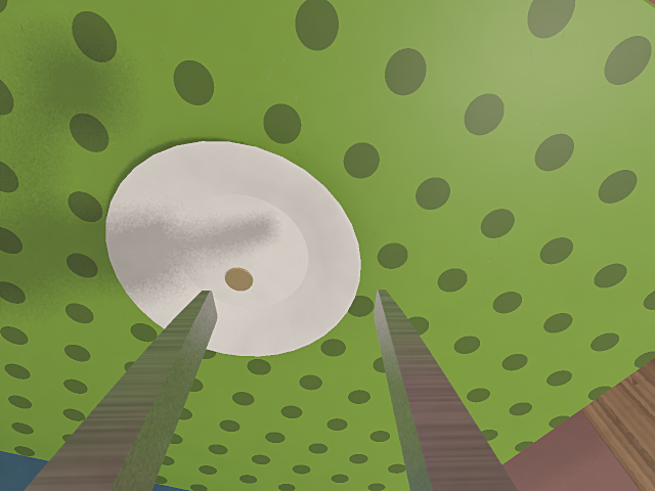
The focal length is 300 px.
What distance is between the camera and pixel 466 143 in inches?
7.73

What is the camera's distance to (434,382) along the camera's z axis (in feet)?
0.291

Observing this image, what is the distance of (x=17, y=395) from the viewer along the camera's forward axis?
332 mm

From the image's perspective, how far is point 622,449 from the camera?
1.233 metres

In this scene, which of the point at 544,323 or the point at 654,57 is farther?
the point at 544,323

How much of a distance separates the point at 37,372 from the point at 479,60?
474 millimetres

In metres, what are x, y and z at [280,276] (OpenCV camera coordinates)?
(-0.038, 0.025, 0.245)

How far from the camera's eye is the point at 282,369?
0.306 meters

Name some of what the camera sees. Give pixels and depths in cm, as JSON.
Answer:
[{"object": "coin", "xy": [238, 279], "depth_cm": 24.4}, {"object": "plate", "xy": [225, 228], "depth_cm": 22.4}]

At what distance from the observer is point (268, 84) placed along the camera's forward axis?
18.1 centimetres

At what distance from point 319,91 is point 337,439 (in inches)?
14.72

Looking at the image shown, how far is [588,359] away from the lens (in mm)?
292

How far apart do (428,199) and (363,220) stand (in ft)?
0.156

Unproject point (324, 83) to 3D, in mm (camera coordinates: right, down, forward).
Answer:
(-2, -96, 181)

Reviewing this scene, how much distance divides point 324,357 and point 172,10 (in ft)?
0.927

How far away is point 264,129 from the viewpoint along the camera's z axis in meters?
0.194

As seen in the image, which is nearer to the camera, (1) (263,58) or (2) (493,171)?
(1) (263,58)

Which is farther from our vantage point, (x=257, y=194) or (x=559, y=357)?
(x=559, y=357)
